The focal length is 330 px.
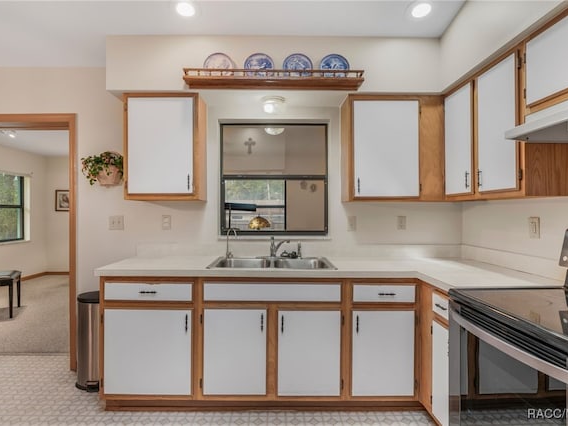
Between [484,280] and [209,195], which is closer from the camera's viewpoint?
[484,280]

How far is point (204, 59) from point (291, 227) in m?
1.42

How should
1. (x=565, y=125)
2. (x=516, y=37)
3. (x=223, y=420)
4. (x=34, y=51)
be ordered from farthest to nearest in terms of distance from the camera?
(x=34, y=51) → (x=223, y=420) → (x=516, y=37) → (x=565, y=125)

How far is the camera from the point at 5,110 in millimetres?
2718

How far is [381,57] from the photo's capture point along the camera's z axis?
7.70ft

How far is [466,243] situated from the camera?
103 inches

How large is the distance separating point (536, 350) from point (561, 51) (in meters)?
1.23

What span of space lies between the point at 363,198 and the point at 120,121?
2032mm

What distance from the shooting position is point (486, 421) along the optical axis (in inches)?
50.4

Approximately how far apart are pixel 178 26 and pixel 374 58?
136 cm

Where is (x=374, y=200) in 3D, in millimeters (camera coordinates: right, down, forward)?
(657, -91, 2422)

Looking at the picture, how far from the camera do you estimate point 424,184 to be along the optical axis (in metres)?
2.41

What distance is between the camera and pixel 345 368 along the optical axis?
2077mm

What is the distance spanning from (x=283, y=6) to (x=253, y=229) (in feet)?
5.25

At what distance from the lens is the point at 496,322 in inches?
48.7

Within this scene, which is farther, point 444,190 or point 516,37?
point 444,190

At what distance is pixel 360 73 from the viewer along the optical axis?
222cm

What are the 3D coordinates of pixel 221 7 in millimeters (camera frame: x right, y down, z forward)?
(-386, -1268, 2048)

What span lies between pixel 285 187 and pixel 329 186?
368 mm

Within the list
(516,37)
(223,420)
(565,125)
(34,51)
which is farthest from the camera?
(34,51)

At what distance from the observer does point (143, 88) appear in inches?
90.7

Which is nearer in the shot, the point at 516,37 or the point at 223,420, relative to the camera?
the point at 516,37

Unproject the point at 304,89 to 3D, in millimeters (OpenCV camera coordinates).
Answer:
(140, -848, 2284)
